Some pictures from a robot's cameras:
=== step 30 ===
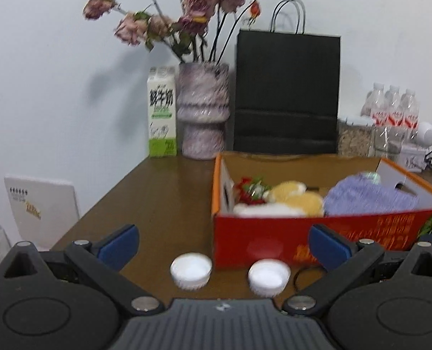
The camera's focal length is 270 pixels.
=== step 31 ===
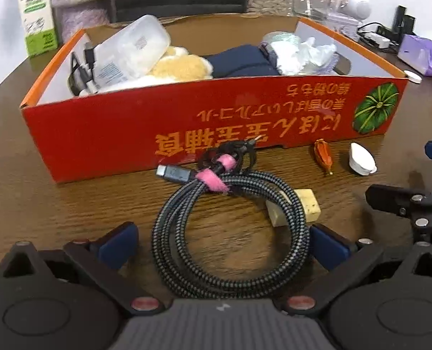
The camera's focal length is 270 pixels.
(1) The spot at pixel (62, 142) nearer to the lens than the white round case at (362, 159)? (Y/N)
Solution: Y
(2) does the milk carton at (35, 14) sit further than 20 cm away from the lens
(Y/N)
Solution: Y
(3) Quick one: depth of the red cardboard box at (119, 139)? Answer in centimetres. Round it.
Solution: The depth of the red cardboard box at (119, 139) is 17 cm.
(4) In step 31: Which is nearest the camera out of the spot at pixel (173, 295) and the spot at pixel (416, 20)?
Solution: Depth-wise, of the spot at pixel (173, 295) and the spot at pixel (416, 20), the nearer is the spot at pixel (173, 295).
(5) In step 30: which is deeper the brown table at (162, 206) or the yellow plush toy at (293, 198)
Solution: Depth comparison of the brown table at (162, 206) and the yellow plush toy at (293, 198): the farther is the brown table.
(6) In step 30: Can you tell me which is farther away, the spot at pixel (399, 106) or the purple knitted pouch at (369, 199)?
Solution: From the camera's viewpoint, the farther of the spot at pixel (399, 106) and the purple knitted pouch at (369, 199) is the spot at pixel (399, 106).
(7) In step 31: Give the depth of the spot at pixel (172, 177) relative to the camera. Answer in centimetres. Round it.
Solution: Along the camera's viewing axis, the spot at pixel (172, 177) is 19 cm out.
